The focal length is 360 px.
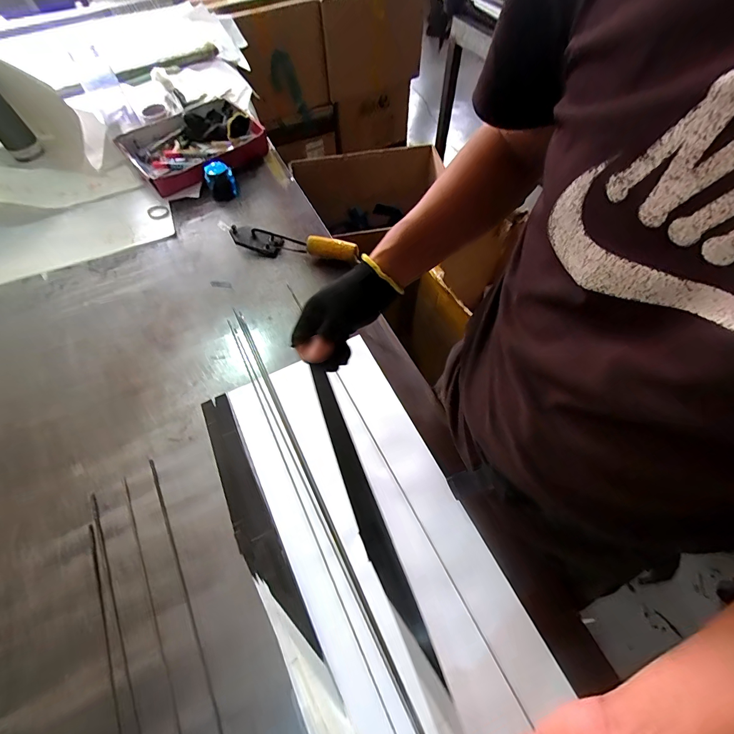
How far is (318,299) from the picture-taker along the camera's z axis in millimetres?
440

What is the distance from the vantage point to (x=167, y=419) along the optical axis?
585 mm

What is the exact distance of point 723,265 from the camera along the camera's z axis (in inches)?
6.56

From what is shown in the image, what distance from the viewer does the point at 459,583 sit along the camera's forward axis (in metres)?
0.47

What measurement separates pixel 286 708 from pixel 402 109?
2387mm

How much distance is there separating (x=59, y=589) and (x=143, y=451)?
187mm

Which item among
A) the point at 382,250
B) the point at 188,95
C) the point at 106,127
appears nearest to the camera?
the point at 382,250

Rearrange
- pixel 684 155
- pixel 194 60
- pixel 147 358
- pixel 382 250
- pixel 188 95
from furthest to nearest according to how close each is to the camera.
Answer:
pixel 194 60, pixel 188 95, pixel 147 358, pixel 382 250, pixel 684 155

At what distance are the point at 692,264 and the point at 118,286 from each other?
0.86 meters

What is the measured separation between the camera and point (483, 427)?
0.36 metres

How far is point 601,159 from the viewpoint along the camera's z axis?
0.645ft

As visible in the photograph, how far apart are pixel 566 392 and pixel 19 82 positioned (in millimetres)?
1271

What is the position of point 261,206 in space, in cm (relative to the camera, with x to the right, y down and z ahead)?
(-23.9, -36.3, 82.0)

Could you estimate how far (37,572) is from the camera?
1.532 ft

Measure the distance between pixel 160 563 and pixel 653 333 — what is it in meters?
0.57

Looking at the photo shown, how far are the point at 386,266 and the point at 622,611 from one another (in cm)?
44.1

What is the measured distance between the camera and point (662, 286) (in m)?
0.19

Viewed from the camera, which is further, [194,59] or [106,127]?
[194,59]

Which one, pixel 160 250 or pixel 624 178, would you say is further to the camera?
pixel 160 250

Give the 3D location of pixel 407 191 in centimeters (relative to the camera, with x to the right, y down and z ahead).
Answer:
(16.1, -68.8, 142.6)

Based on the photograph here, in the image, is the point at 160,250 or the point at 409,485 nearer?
the point at 409,485

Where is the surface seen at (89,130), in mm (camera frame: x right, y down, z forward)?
(-712, -605, 931)

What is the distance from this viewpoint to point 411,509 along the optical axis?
51.3 cm
